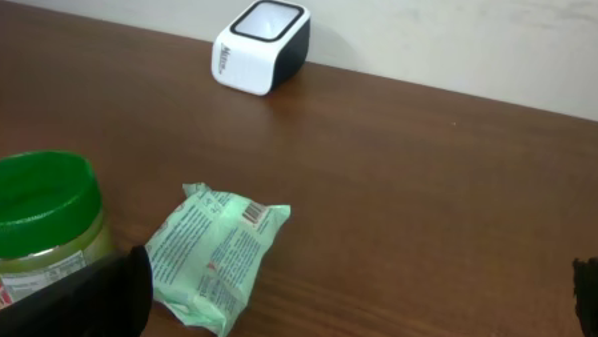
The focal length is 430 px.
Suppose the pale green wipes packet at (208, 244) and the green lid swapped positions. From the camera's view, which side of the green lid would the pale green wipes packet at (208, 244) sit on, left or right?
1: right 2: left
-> 2
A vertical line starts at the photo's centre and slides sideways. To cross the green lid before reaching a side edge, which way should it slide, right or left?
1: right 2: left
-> 2
